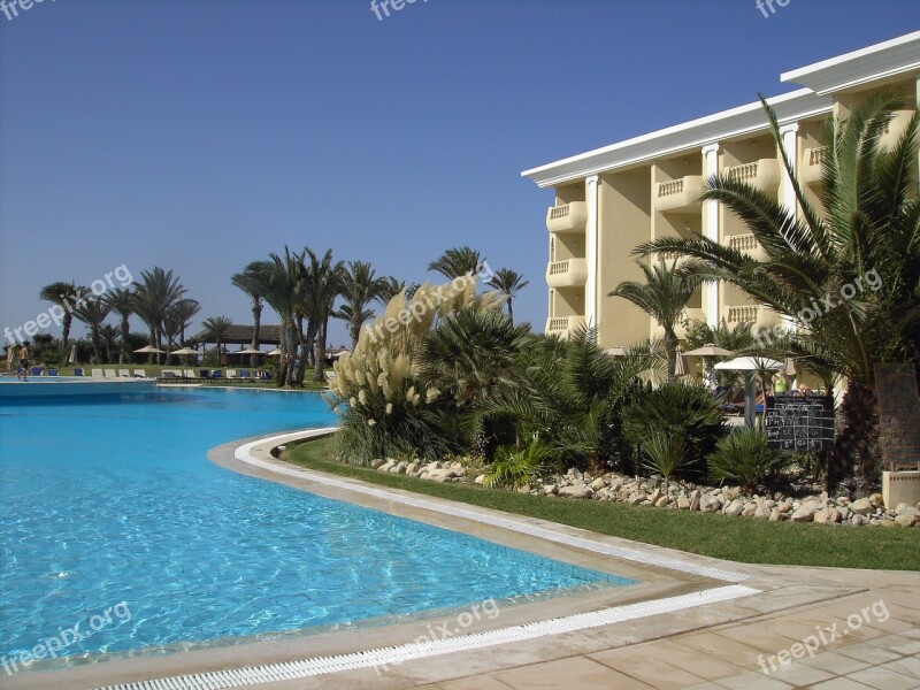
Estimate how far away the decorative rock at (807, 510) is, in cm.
949.2
